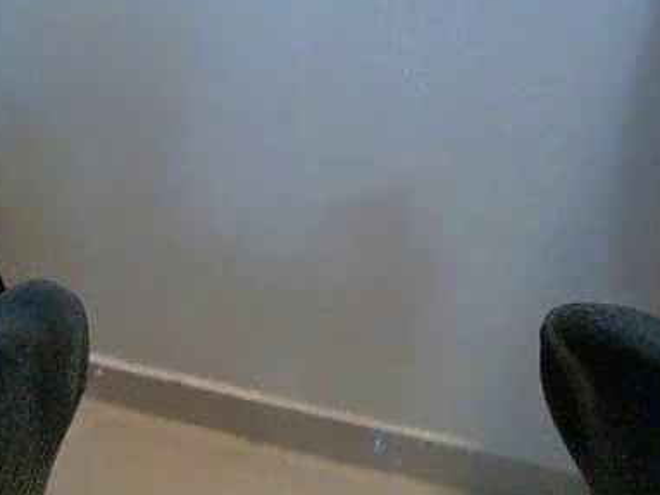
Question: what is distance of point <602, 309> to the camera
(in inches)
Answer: 3.8 in.

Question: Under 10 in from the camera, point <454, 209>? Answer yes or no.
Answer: No.

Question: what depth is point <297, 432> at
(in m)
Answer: 0.919 m.

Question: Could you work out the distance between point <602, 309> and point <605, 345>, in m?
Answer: 0.009 m.

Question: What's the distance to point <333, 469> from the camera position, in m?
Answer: 0.927 m.

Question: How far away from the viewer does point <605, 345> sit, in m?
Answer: 0.089 m.

